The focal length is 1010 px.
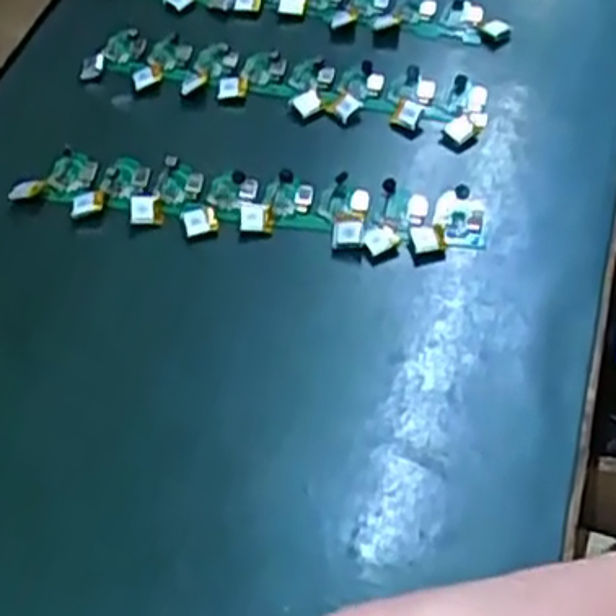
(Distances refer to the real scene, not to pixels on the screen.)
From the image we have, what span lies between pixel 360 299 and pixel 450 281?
43 millimetres

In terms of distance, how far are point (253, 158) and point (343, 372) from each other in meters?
0.133

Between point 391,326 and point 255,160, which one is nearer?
point 391,326

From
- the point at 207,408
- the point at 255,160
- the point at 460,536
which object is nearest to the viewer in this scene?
the point at 460,536

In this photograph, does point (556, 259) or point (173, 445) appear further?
point (556, 259)

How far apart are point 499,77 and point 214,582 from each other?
0.310m

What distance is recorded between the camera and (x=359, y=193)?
0.493 m

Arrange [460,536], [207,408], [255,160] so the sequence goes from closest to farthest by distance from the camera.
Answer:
[460,536]
[207,408]
[255,160]

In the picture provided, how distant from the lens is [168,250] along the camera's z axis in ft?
1.598

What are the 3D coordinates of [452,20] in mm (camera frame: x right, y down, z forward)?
(85, -170, 585)

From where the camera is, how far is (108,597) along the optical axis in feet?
1.269

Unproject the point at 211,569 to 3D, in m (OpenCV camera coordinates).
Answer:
(-0.037, 0.099, 0.391)

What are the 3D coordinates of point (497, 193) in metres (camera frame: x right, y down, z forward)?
(0.095, -0.058, 0.502)

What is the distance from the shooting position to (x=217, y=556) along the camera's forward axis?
15.59 inches

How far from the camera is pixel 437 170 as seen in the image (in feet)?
1.679

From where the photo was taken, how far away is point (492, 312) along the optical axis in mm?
458

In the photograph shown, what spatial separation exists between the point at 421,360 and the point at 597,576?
16.7cm

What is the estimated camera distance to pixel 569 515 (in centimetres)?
40.8

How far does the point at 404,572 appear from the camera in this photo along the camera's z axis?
0.385 metres

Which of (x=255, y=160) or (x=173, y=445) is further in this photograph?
(x=255, y=160)

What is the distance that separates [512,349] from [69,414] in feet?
0.635

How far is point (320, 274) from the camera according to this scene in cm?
47.6

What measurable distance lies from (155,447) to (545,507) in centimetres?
16.0
